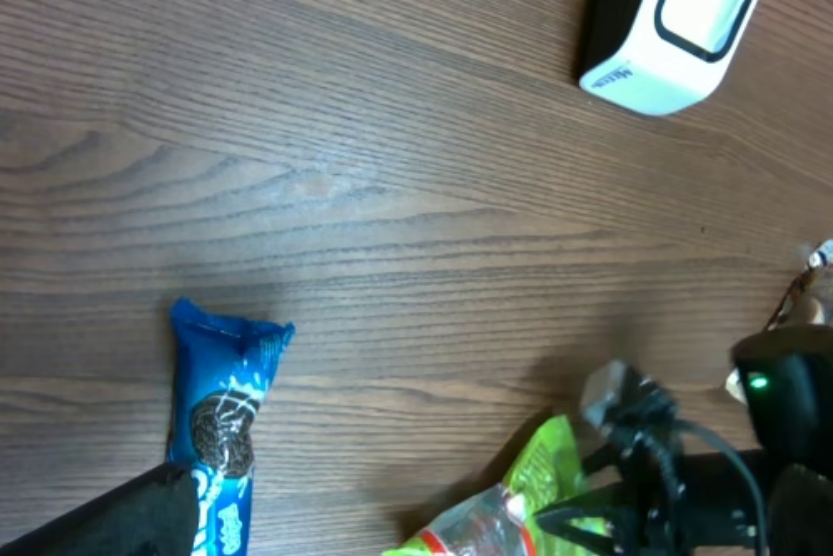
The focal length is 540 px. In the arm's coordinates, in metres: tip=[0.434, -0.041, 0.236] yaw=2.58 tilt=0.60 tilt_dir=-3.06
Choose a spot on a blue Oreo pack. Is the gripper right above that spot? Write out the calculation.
Blue Oreo pack: pixel (232, 348)
Spot straight below the gripper: (269, 322)
Gap right in the picture ≈ -0.019 m
Gap up in the picture ≈ -0.011 m
Picture right, in the arm's axes = (cos(yaw), sin(yaw)) = (cos(2.58), sin(2.58)) = (-0.846, 0.533)
Picture up, in the arm's axes = (-sin(yaw), cos(yaw)) = (-0.533, -0.846)
Move = gap right · picture right + gap up · picture up = -0.019 · (-0.846, 0.533) + (-0.011) · (-0.533, -0.846) = (0.022, -0.001) m
Goal = tip + move = (0.434, -0.041) + (0.022, -0.001) = (0.456, -0.042) m
Distance to move = √(0.022² + (-0.001)²) = 0.022 m
Lined up (within 0.02 m)? 0.022 ≥ 0.02, so no
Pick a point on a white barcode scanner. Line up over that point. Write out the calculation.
White barcode scanner: pixel (660, 42)
Spot straight below the gripper: (269, 322)
Gap right in the picture ≈ 0.230 m
Gap up in the picture ≈ 0.170 m
Picture right, in the arm's axes = (cos(yaw), sin(yaw)) = (cos(2.58), sin(2.58)) = (-0.846, 0.533)
Picture up, in the arm's axes = (-sin(yaw), cos(yaw)) = (-0.533, -0.846)
Move = gap right · picture right + gap up · picture up = 0.230 · (-0.846, 0.533) + 0.170 · (-0.533, -0.846) = (-0.285, -0.021) m
Goal = tip + move = (0.434, -0.041) + (-0.285, -0.021) = (0.149, -0.062) m
Distance to move = √((-0.285)² + (-0.021)²) = 0.286 m
Lined up before moving (within 0.02 m)? 0.286 ≥ 0.02, so no
